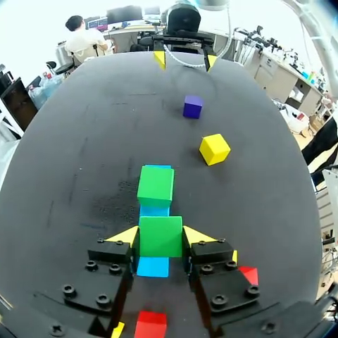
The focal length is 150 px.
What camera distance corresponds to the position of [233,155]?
0.23m

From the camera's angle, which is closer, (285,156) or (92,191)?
(92,191)

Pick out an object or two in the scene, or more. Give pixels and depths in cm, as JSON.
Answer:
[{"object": "small green cube", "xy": [161, 231], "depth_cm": 10.0}]

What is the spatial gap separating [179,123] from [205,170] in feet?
0.32

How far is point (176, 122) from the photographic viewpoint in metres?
0.25

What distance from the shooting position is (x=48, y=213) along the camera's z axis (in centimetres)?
15.5

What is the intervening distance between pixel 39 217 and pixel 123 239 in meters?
0.18

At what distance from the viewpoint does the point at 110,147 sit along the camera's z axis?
8.54 inches

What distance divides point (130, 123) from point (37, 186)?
7.76 inches

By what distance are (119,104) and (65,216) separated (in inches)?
9.07

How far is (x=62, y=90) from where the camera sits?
0.31 m

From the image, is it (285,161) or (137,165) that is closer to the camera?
(137,165)

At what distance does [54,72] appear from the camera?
3.973 feet

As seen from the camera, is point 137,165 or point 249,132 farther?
point 249,132

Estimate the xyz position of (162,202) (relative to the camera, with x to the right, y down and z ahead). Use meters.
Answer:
(-0.005, 0.030, 0.129)

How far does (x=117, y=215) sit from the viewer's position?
0.17 metres

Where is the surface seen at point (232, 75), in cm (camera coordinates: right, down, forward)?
(21.8, -31.3, 39.3)

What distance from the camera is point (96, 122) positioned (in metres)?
0.24
